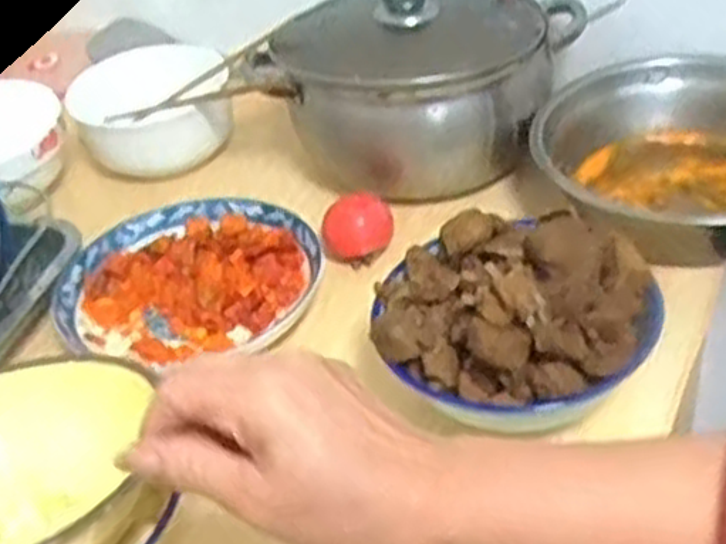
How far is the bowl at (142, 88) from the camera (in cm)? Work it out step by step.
Edge pixels: (65, 111), (232, 111)
Actual size ~ 15.4 cm
Apparent size = 232 - 65 = 167 px
Focal length ~ 980 px
Depth = focal length * actual size / apparent size = 980 * 15.4 / 167 = 90.4 cm
